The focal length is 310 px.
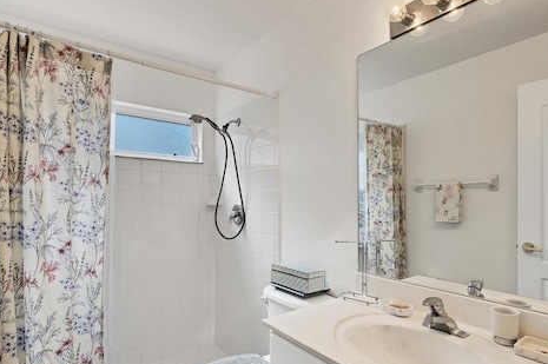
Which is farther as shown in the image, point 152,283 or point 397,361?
point 152,283

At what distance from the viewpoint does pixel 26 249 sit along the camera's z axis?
1.38 m

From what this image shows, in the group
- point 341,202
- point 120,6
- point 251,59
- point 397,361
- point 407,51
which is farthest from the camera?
point 251,59

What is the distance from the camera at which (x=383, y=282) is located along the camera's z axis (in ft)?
4.23

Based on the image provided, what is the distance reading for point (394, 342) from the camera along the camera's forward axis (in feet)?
3.33

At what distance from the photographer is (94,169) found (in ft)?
5.13

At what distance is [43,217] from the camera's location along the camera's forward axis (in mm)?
1427

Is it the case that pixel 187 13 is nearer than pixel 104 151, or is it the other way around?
pixel 104 151

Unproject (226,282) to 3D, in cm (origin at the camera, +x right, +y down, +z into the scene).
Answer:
(-37, 83, 254)

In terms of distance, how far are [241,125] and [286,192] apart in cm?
77

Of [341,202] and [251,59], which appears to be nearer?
[341,202]

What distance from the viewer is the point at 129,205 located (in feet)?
7.94

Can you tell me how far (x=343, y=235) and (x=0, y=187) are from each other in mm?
1476

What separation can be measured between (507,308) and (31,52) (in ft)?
6.81

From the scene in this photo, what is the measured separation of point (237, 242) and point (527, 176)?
1921 millimetres

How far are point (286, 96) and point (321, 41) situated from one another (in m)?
0.37

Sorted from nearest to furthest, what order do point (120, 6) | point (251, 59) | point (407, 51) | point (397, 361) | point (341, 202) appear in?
point (397, 361)
point (407, 51)
point (341, 202)
point (120, 6)
point (251, 59)

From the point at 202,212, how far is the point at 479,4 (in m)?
2.26

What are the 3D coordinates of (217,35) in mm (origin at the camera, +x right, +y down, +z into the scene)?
(-368, -977, 2251)

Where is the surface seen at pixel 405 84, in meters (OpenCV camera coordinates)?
(0.56, -0.40, 1.31)

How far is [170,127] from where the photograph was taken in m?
2.66

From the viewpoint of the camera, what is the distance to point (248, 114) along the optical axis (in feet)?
7.72

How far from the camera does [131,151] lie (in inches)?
96.9
